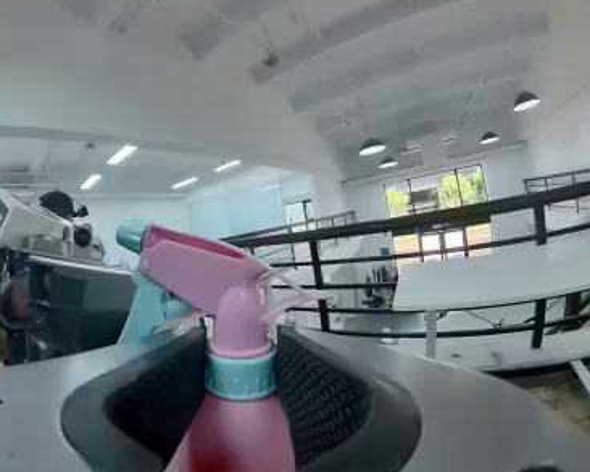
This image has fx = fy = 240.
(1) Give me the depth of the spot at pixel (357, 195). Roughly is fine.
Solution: 853 cm
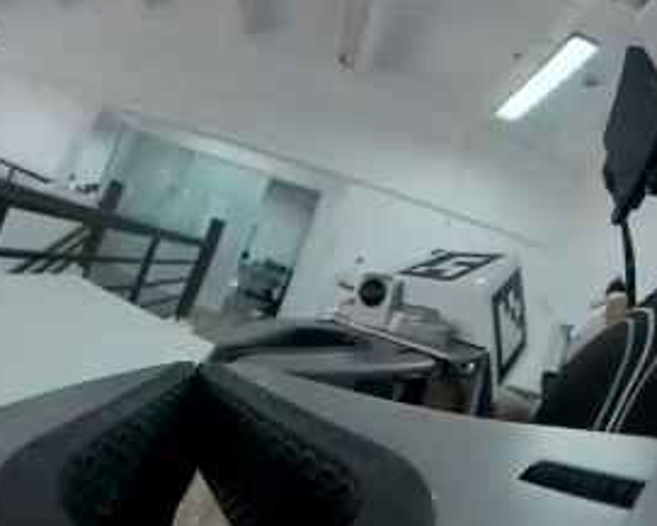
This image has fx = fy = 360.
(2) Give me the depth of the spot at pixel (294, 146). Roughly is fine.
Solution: 434 cm
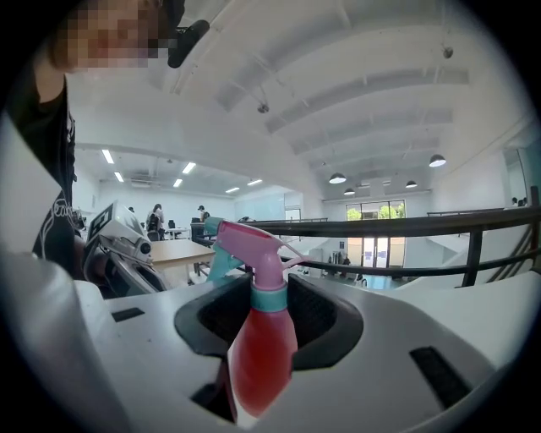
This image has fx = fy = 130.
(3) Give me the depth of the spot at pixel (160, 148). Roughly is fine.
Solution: 200 cm
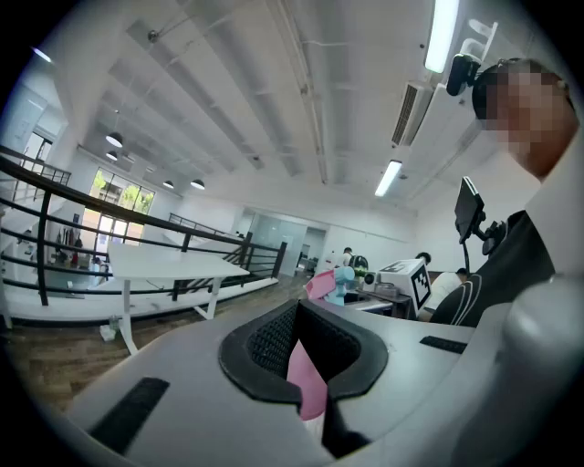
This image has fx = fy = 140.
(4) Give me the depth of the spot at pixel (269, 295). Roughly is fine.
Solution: 324 cm
